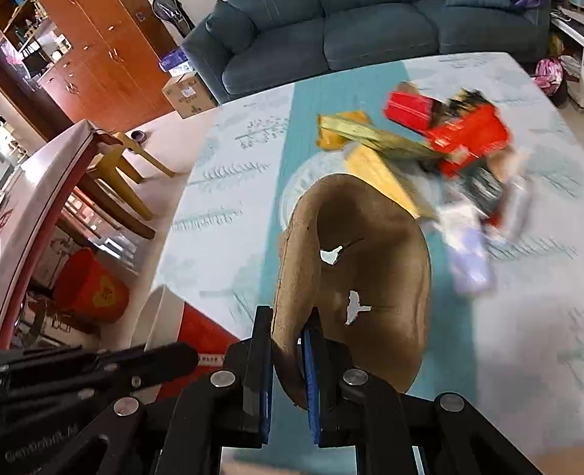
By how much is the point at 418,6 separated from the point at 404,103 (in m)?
1.874

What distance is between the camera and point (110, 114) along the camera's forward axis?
2.857 metres

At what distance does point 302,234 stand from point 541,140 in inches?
19.87

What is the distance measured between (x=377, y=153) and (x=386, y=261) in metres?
0.278

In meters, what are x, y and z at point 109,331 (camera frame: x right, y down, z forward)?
(-0.994, 0.511, 1.447)

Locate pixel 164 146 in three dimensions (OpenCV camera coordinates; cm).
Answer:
(-105.0, -75.8, 237.9)

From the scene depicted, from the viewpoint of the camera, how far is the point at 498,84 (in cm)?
47.3

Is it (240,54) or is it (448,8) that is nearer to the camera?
(448,8)

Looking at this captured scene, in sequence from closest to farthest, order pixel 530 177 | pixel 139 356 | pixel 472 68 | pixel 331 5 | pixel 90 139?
pixel 139 356
pixel 530 177
pixel 472 68
pixel 90 139
pixel 331 5

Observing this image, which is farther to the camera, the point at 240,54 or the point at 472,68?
the point at 240,54

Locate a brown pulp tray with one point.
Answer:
[358, 264]

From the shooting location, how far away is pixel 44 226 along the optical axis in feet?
3.337

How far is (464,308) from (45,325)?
1.735 meters

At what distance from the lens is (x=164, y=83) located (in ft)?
8.375

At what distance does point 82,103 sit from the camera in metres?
2.726

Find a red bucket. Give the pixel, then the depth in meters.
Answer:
(92,284), 1.319 meters

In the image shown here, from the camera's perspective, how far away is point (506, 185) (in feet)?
1.042

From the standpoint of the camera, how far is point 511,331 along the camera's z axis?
0.267 m

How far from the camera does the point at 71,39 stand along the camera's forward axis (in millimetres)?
2046
